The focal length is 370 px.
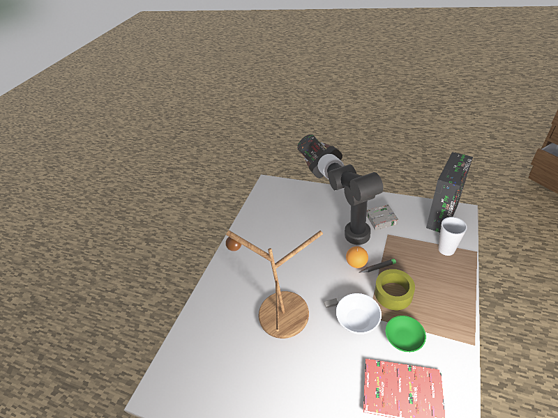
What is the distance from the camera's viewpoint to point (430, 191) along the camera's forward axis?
7.467 feet

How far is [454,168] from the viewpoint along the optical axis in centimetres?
109.5

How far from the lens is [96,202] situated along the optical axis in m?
2.583

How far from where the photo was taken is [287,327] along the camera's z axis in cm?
101.1

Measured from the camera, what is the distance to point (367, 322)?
1004 millimetres

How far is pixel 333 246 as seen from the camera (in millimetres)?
1208

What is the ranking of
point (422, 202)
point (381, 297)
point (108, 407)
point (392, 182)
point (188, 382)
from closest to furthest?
point (188, 382), point (381, 297), point (422, 202), point (108, 407), point (392, 182)

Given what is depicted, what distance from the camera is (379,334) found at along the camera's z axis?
38.63 inches

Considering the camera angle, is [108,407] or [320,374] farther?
[108,407]

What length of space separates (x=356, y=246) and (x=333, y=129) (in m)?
1.903

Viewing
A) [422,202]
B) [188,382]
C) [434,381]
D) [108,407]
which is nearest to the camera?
[434,381]

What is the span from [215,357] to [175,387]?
122 mm

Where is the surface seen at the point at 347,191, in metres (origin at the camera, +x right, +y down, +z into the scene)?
(0.202, -0.050, 1.085)

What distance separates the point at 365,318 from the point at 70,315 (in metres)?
1.647

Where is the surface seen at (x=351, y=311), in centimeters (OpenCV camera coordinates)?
(20.4, 28.7, 103.3)

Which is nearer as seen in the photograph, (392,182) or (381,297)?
(381,297)

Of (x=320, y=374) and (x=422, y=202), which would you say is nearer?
(x=320, y=374)

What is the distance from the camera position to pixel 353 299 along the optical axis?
3.404 ft

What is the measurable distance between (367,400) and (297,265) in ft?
1.446

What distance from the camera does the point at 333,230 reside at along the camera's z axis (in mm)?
1260

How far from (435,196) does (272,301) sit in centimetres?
58.2

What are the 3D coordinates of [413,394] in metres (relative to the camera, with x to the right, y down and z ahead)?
(0.312, 0.431, 0.855)

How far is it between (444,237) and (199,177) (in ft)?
6.279
